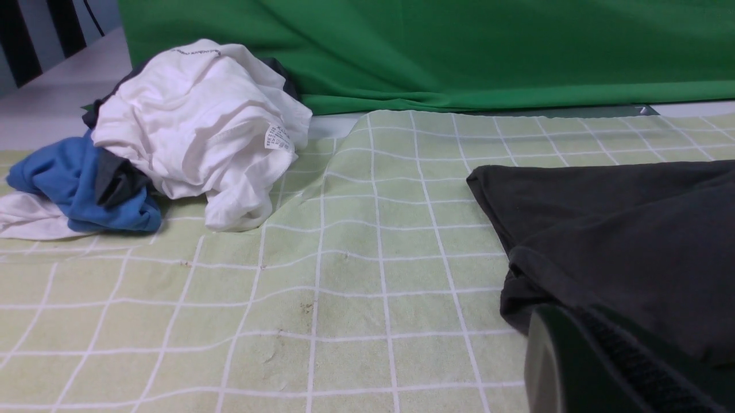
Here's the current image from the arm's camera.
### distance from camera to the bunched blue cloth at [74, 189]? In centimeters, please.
41.9 centimeters from the camera.

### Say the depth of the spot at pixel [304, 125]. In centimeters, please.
Around 54.3 centimeters.

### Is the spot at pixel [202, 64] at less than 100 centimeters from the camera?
Yep

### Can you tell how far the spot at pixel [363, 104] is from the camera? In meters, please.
I'd estimate 0.630 meters.

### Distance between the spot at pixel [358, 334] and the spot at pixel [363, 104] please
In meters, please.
Looks like 0.369 meters.

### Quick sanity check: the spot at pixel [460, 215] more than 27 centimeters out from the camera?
Yep

